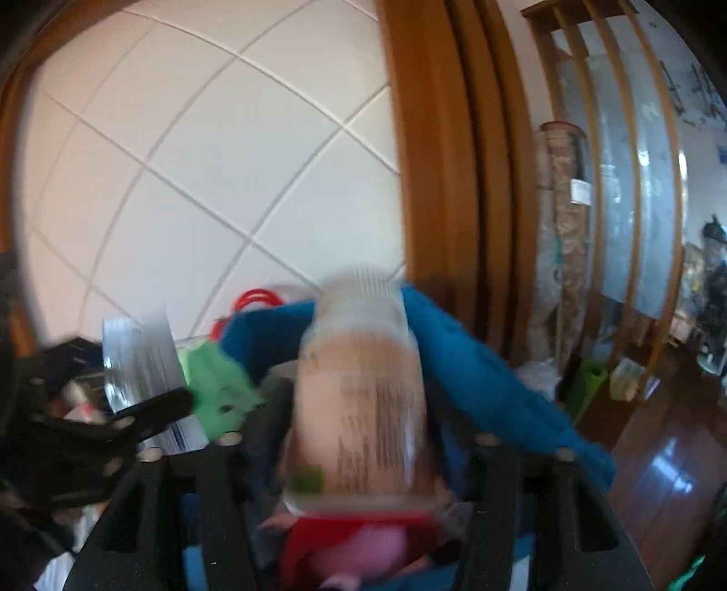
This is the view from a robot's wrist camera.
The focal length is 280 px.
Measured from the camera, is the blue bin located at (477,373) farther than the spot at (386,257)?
No.
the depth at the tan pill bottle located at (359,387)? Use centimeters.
The photo places the tan pill bottle located at (359,387) at a depth of 8.7 cm.
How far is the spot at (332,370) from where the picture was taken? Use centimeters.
The spot at (332,370) is at a depth of 9.2 cm.
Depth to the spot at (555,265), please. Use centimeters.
From where the picture was taken, the spot at (555,265) is about 84.7 cm away.
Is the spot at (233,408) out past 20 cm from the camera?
Yes.
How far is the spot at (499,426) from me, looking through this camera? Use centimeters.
The photo places the spot at (499,426) at a depth of 29.4 cm.
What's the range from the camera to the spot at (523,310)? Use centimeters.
Seen from the camera, the spot at (523,310) lies at a depth of 88.9 cm.
